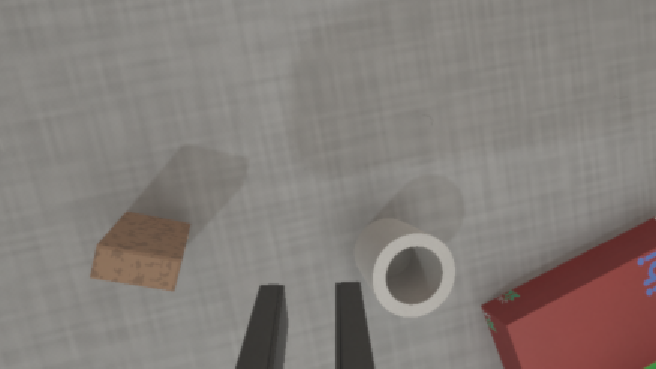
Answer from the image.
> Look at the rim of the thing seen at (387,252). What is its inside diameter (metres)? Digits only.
0.022
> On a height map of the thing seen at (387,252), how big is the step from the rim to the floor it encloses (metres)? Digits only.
0.029
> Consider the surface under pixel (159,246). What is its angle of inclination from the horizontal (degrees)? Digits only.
90
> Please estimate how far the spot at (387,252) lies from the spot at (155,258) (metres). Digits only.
0.078
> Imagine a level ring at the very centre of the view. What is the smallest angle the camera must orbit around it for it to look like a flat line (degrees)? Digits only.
76
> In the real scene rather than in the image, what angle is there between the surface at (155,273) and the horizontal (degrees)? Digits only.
0
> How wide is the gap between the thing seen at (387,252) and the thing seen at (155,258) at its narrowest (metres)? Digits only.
0.065
